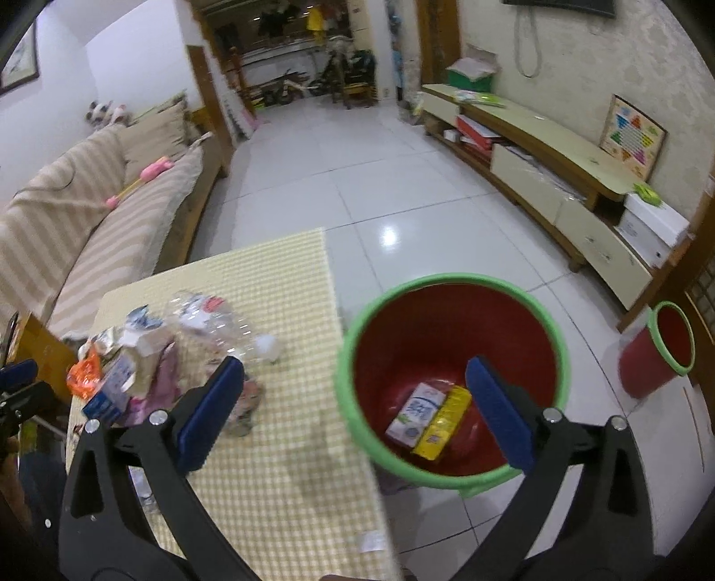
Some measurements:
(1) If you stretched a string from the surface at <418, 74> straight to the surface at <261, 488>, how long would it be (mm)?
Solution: Best guess: 2922 millimeters.
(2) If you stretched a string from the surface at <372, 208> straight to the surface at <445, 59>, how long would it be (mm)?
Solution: Best guess: 1515 millimeters.
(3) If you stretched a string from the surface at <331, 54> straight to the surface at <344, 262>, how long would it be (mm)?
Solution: Best guess: 2923 millimeters.
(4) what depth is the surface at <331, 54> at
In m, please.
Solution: It's roughly 2.39 meters from the lens.
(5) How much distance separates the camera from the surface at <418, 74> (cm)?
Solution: It's 203 centimeters away.
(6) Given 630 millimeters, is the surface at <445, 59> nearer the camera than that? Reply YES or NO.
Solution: NO.
